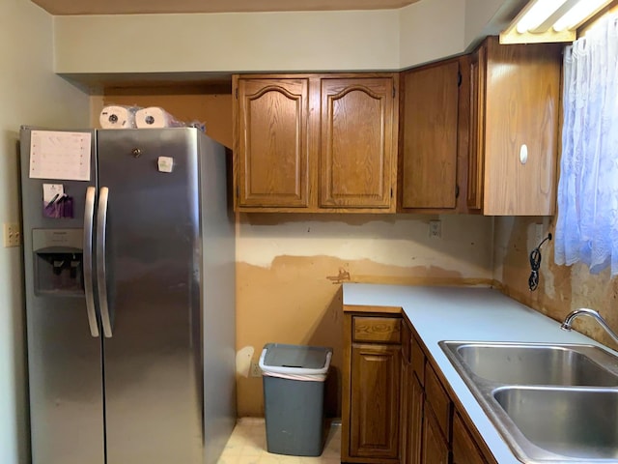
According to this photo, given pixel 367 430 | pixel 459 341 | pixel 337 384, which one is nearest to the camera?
pixel 459 341

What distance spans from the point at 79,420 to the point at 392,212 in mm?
1902

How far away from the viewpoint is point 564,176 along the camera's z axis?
1.61 m

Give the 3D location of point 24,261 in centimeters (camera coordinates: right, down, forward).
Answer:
(-136, 14, 187)

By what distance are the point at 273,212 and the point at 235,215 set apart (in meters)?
0.38

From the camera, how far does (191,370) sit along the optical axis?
6.12ft

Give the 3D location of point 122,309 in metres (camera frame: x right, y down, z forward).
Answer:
(-0.87, 0.36, 1.83)

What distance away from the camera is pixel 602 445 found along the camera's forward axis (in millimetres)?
1120

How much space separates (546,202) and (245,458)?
2.03 metres

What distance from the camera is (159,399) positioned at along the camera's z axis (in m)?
1.87

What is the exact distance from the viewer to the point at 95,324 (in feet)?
5.94

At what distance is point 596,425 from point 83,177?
6.97 feet

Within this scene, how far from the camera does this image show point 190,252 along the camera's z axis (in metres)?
1.81

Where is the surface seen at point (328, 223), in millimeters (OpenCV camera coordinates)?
(128, -53, 2535)

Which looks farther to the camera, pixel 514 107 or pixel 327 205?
pixel 327 205

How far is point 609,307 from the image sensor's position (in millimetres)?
1400

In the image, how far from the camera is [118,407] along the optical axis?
73.7 inches

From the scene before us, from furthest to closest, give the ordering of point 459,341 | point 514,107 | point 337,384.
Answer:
1. point 337,384
2. point 514,107
3. point 459,341

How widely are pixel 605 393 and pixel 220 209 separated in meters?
1.79

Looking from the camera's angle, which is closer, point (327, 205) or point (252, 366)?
point (327, 205)

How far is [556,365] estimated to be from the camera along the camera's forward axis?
1383 mm

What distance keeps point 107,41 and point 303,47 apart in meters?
1.09

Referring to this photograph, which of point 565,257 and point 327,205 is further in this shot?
point 327,205
